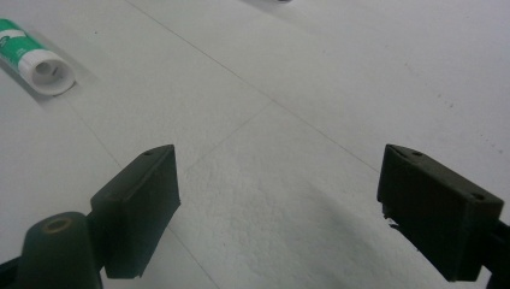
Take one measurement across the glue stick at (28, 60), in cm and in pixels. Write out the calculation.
Actual size ≈ 2.1 cm
Edge pixels: (19, 73), (41, 46)
Size in the image = √((41 - 19)² + (73 - 46)²) = 35 px
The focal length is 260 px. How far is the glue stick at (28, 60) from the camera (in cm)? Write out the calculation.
Distance from the camera = focal length · actual size / size in the image = 260 · 2.1 / 35 = 15.6 cm
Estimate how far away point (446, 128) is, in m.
0.15
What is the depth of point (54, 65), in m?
0.16
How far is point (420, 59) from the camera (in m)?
0.19
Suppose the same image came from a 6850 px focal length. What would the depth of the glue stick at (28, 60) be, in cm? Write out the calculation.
Distance from the camera = focal length · actual size / size in the image = 6850 · 2.1 / 35 = 411.0 cm
